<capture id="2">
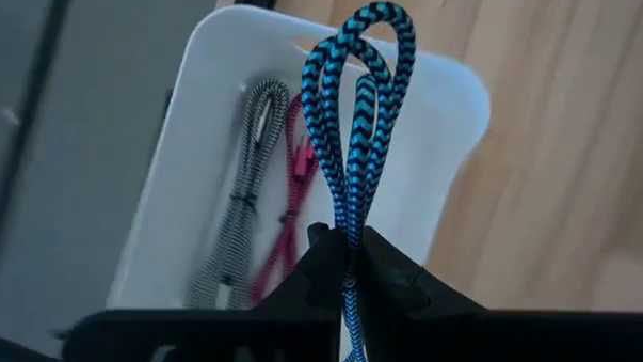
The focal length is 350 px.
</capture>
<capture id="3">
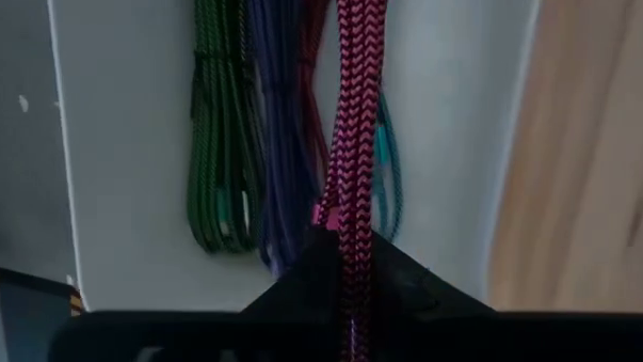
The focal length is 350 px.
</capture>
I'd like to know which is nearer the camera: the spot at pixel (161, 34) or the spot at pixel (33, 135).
the spot at pixel (161, 34)
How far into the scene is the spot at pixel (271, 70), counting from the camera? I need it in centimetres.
approximately 14.6 centimeters
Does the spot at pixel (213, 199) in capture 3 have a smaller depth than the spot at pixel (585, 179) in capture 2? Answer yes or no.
yes
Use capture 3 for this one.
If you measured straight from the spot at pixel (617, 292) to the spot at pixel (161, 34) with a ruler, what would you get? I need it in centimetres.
approximately 22.1 centimeters
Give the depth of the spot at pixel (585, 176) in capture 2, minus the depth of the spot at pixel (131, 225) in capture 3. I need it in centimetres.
7.7 centimeters
